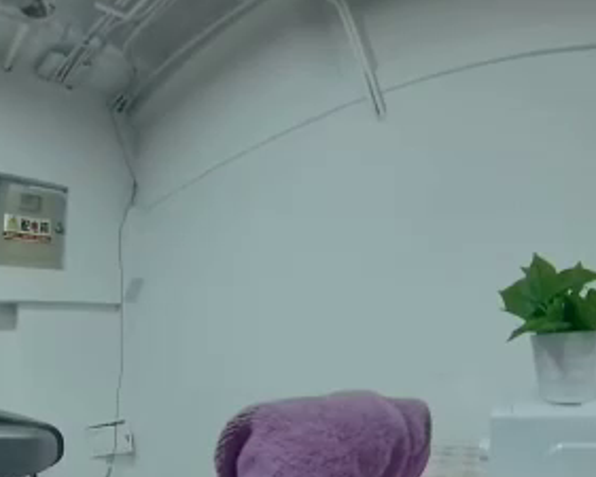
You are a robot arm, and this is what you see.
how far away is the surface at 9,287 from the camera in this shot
1438 millimeters.

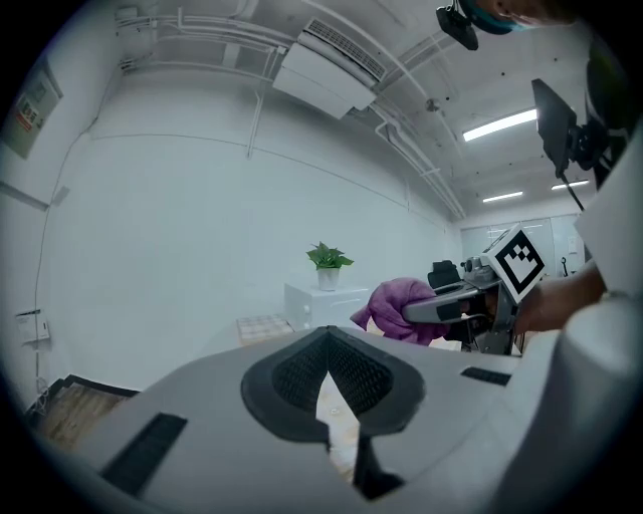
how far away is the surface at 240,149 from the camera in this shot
1030 millimeters.

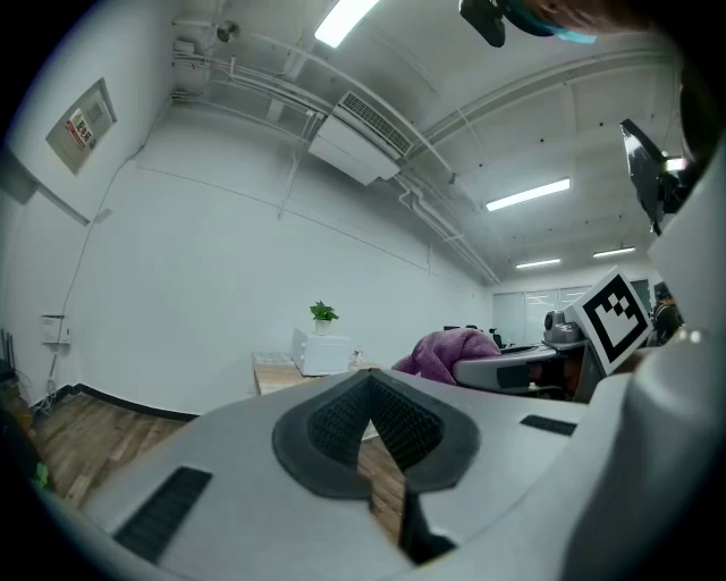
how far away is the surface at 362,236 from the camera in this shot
2189 millimeters.

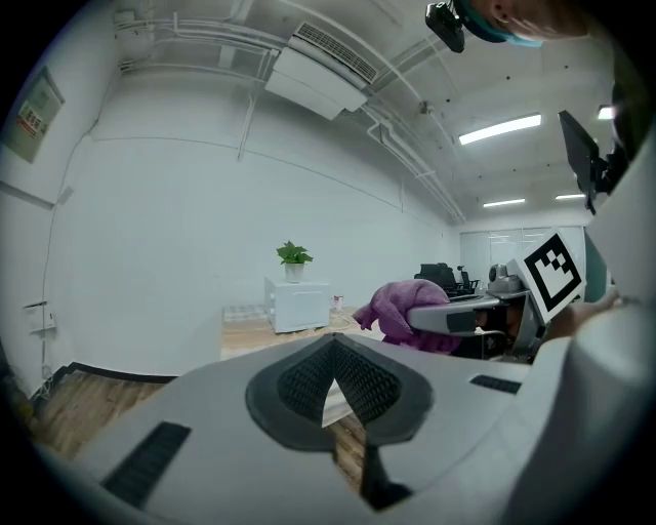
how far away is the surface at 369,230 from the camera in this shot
2118 millimeters.

